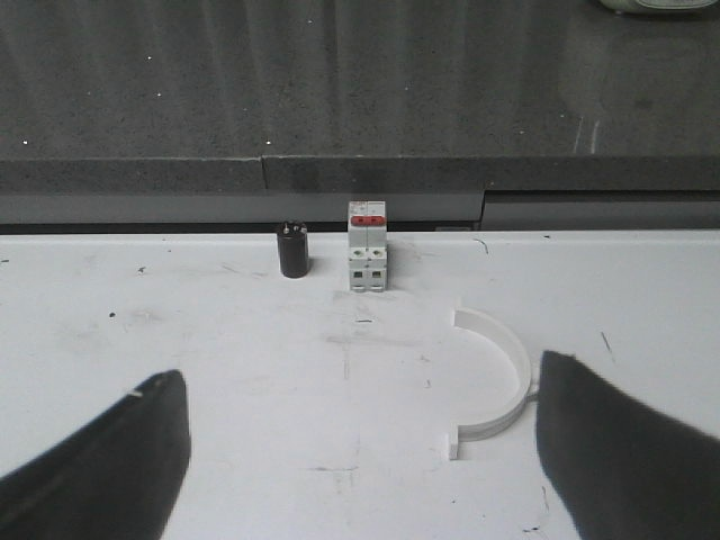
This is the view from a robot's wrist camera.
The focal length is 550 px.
> Is the breaker at (x=366, y=214) more than 1.7 centimeters wide, edge to edge? True or false?
true
> Please, the length of the breaker at (x=366, y=214)? Give it in centimeters.
8.4
